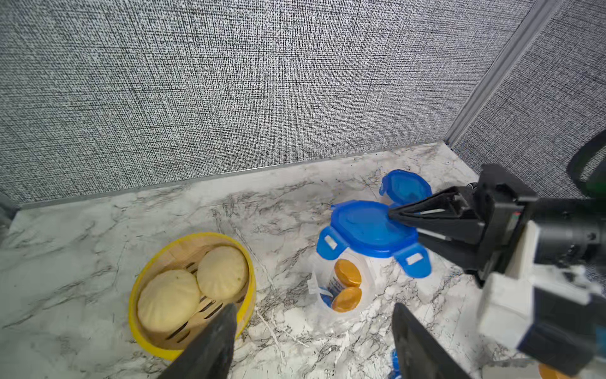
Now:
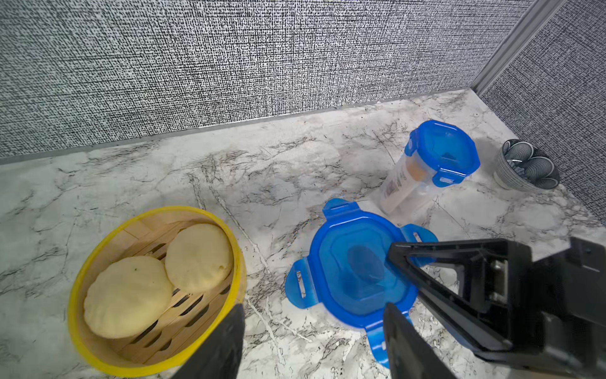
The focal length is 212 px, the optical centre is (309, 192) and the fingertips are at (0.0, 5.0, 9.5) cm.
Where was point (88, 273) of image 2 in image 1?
[141, 281]
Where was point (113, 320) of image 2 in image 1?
[158, 316]
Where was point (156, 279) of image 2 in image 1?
[190, 287]
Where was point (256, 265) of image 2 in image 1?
[264, 283]
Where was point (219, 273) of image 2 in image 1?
[237, 283]
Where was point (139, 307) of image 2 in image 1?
[176, 308]
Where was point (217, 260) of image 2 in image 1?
[236, 273]
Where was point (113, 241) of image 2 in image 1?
[159, 258]
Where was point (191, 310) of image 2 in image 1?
[212, 315]
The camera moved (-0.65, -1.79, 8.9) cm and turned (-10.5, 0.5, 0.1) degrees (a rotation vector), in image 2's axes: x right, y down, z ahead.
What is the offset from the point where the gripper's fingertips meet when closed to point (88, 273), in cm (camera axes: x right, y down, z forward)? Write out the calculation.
Same point in image 1: (141, 281)
Lens distortion: small
Corrected for the turn = (141, 281) rotated by (10.5, -0.5, -0.1) degrees = (148, 239)
Parallax in x = 148 − 88 = 60 px
Pixels from centre = 148 − 309 = -161 px
Depth = (focal length × move right − pixels from centre × move ahead) ÷ parallax = (212 × (-0.65) − (-161) × 8.9) ÷ 60 = (-137.8 − (-1432.9)) ÷ 60 = 1295.1 ÷ 60 = 21.6 cm
Right of the camera ≈ -22.7 cm
Down from the camera ≈ 7.6 cm
Offset = (right, down, depth) − fingertips = (-22.7, 7.6, 21.6) − (0.0, 5.0, 9.5) = (-22.7, 2.6, 12.1) cm
Between the fingers? no
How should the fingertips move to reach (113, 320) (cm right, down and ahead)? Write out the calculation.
Same point in image 1: (158, 316)
Lens distortion: small
Corrected for the turn = (158, 316) rotated by (10.5, -0.5, -0.1) degrees = (168, 269)
Parallax in x = 168 − 113 = 55 px
Pixels from centre = 168 − 309 = -141 px
Depth = (focal length × move right − pixels from centre × move ahead) ÷ parallax = (212 × (-0.65) − (-141) × 8.9) ÷ 55 = (-137.8 − (-1254.9)) ÷ 55 = 1117.1 ÷ 55 = 20.3 cm
Right of the camera ≈ -18.9 cm
Down from the camera ≈ 11.5 cm
Offset = (right, down, depth) − fingertips = (-18.9, 11.5, 20.3) − (0.0, 5.0, 9.5) = (-18.9, 6.5, 10.8) cm
Between the fingers? no
